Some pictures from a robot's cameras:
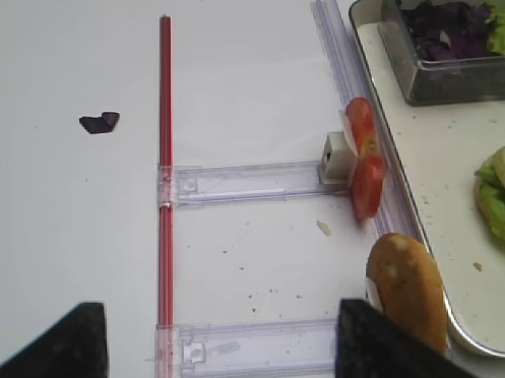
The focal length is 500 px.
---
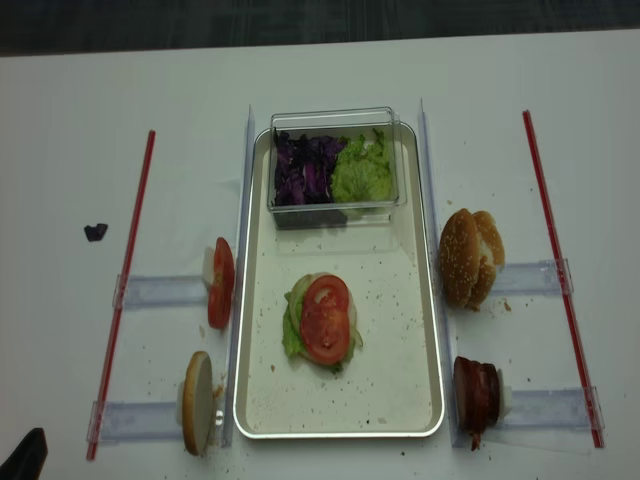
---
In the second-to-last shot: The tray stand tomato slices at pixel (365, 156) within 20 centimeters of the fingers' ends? No
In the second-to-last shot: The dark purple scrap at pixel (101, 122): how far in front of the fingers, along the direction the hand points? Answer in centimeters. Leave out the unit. 35.2
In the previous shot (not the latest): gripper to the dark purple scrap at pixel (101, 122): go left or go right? left
